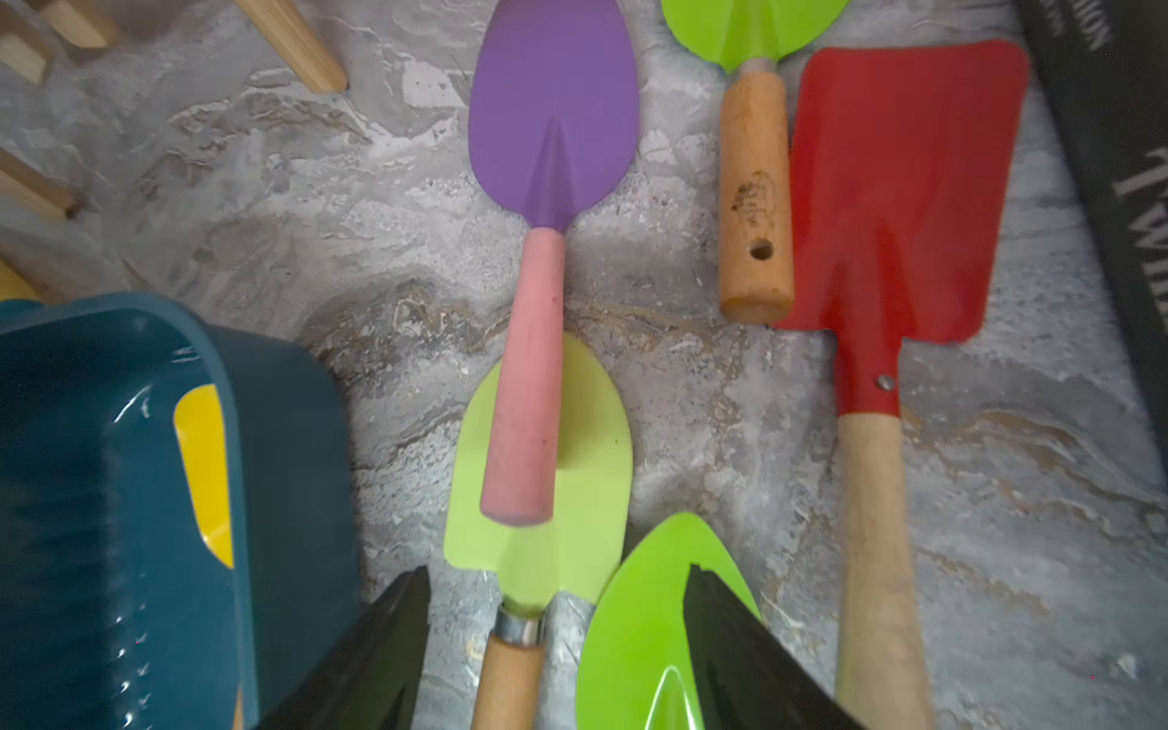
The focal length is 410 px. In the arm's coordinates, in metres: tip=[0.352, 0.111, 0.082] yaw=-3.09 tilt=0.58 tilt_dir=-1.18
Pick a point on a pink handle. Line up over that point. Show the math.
Pink handle: pixel (525, 427)
Going straight down, the gripper lands at: (598, 514)
Gap right in the picture ~ -0.022 m
Gap up in the picture ~ 0.032 m
Picture right, in the arm's axes = (cos(yaw), sin(yaw)) = (cos(-3.09), sin(-3.09)) = (-0.999, -0.052)
Picture up, in the arm's axes = (-sin(yaw), cos(yaw)) = (0.052, -0.999)
Move = gap right * picture right + gap up * picture up = -0.022 * (-0.999, -0.052) + 0.032 * (0.052, -0.999) = (0.024, -0.031) m
New position = tip + move = (0.352, 0.111) + (0.024, -0.031) = (0.376, 0.080) m
Distance to move = sqrt(0.024**2 + (-0.031)**2) = 0.039 m
Already lined up (within 0.02 m)? 0.039 >= 0.02, so no
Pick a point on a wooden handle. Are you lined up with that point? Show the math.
Wooden handle: pixel (756, 264)
Going straight down, the gripper lands at: (598, 514)
Gap right in the picture ~ 0.052 m
Gap up in the picture ~ 0.080 m
Picture right, in the arm's axes = (cos(yaw), sin(yaw)) = (cos(-3.09), sin(-3.09)) = (-0.999, -0.052)
Picture up, in the arm's axes = (-sin(yaw), cos(yaw)) = (0.052, -0.999)
Move = gap right * picture right + gap up * picture up = 0.052 * (-0.999, -0.052) + 0.080 * (0.052, -0.999) = (-0.048, -0.083) m
New position = tip + move = (0.352, 0.111) + (-0.048, -0.083) = (0.304, 0.028) m
Distance to move = sqrt((-0.048)**2 + (-0.083)**2) = 0.096 m
Lined up (within 0.02 m)? 0.096 >= 0.02, so no
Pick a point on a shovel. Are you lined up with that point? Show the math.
Shovel: pixel (906, 128)
Going straight down, the gripper lands at: (598, 514)
Gap right in the picture ~ 0.107 m
Gap up in the picture ~ 0.128 m
Picture right, in the arm's axes = (cos(yaw), sin(yaw)) = (cos(-3.09), sin(-3.09)) = (-0.999, -0.052)
Picture up, in the arm's axes = (-sin(yaw), cos(yaw)) = (0.052, -0.999)
Move = gap right * picture right + gap up * picture up = 0.107 * (-0.999, -0.052) + 0.128 * (0.052, -0.999) = (-0.100, -0.133) m
New position = tip + move = (0.352, 0.111) + (-0.100, -0.133) = (0.252, -0.022) m
Distance to move = sqrt((-0.100)**2 + (-0.133)**2) = 0.166 m
Lined up (within 0.02 m)? 0.166 >= 0.02, so no
